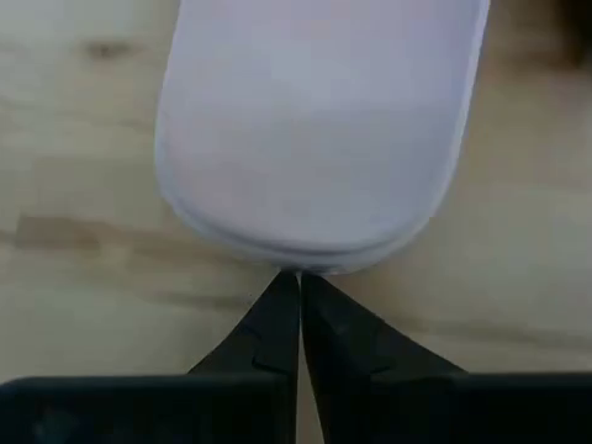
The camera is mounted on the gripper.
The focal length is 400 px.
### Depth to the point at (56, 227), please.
approximately 0.129 m

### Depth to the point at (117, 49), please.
approximately 0.138 m

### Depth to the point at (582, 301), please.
approximately 0.114 m

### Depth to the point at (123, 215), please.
approximately 0.128 m

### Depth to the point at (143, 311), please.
approximately 0.122 m

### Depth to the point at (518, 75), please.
approximately 0.125 m

